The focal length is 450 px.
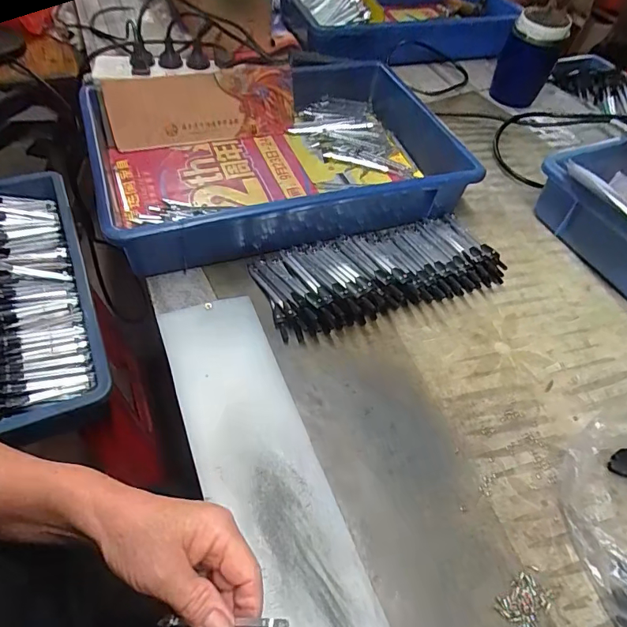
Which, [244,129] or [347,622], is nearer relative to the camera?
[347,622]

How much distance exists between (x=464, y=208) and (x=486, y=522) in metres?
0.383

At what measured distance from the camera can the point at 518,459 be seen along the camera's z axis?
1.302 feet

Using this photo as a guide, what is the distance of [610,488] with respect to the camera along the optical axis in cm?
38.6

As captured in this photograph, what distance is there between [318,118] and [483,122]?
25.1cm

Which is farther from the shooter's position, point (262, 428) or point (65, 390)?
point (65, 390)

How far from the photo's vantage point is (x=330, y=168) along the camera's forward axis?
1.962ft

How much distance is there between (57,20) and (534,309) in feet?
3.210

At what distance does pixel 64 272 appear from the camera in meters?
0.610

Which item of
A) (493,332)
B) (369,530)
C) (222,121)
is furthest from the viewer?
(222,121)

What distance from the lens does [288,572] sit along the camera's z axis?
31.8 centimetres

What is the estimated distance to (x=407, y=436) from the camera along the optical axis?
1.309ft

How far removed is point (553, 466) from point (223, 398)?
29.3cm

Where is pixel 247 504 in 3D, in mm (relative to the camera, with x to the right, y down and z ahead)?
(-50, 145, 344)

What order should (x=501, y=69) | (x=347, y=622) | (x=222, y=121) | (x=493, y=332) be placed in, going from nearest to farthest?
(x=347, y=622)
(x=493, y=332)
(x=222, y=121)
(x=501, y=69)

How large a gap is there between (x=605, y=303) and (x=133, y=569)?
0.530 meters

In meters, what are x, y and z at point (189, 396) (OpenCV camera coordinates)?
(-0.106, 0.070, 0.385)

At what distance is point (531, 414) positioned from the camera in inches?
16.64

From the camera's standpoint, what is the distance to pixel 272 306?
46.5cm

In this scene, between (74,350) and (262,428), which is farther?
(74,350)

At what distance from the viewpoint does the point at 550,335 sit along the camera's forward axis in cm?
48.4

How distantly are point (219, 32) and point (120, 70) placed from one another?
14.9 centimetres

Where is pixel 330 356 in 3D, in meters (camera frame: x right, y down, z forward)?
(0.017, 0.042, 0.440)
